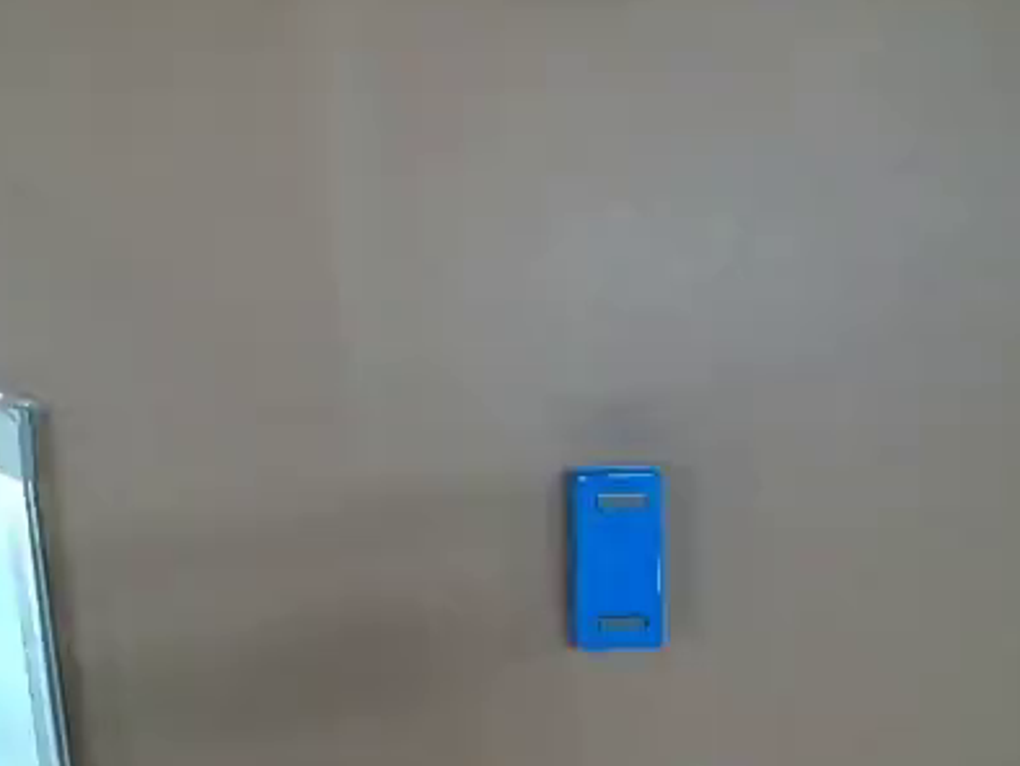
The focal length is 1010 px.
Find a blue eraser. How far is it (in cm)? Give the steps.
Pixel: (614, 503)
Opposite edges: (614, 466), (617, 647)
Size in pixels = √((617 - 614)² + (647 - 466)²) = 181 px
True size ≈ 10.8 cm
Depth = focal length · true size / size in pixels = 1010 · 10.8 / 181 = 60.3 cm
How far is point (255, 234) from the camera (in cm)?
61.9
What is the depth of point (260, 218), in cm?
61.8
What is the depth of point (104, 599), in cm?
63.7
